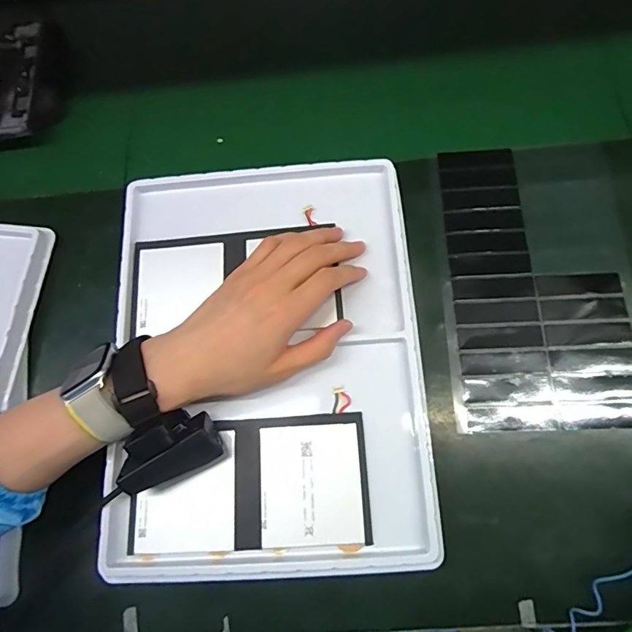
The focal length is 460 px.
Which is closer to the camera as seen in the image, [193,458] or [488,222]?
[193,458]

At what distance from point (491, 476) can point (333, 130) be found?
1.215ft

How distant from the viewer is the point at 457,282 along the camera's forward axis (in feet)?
1.326

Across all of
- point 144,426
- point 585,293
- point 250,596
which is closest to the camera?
point 144,426

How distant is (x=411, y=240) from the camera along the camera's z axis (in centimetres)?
41.1

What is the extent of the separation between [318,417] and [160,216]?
0.733ft

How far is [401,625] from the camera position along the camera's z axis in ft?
1.109

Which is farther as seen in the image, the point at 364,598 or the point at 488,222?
the point at 488,222

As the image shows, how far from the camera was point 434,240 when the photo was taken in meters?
0.414

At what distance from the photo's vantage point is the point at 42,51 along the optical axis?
509mm

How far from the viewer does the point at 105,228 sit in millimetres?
445

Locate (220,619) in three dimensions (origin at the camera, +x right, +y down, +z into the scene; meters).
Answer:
(-0.072, 0.228, 0.344)

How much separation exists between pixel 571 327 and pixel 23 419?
0.424 m

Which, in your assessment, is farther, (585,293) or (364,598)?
(585,293)

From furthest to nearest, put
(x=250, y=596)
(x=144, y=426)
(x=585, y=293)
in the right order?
1. (x=585, y=293)
2. (x=250, y=596)
3. (x=144, y=426)

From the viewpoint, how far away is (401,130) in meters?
0.493

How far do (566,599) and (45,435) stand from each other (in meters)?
0.380

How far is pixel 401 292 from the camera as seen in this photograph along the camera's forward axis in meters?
0.365

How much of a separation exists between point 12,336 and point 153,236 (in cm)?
15.0

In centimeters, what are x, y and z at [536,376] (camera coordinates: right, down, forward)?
(17.9, 4.9, 37.2)

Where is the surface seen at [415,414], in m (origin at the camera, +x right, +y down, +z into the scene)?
(0.076, 0.075, 0.350)

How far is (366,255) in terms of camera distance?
0.383 m

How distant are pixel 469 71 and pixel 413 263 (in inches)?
9.32
